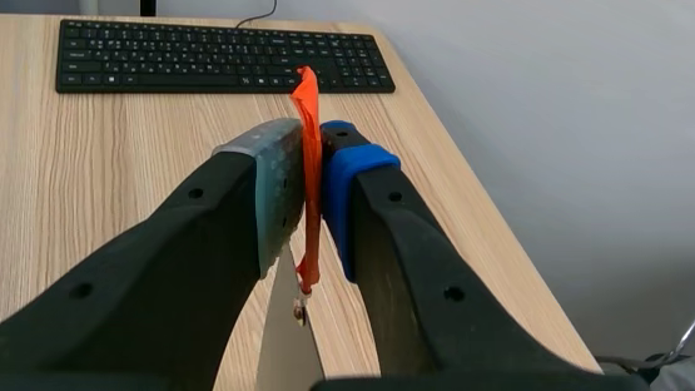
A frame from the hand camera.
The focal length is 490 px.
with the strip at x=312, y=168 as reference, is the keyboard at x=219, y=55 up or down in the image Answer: up
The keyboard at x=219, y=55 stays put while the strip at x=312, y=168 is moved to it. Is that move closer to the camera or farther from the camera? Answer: farther
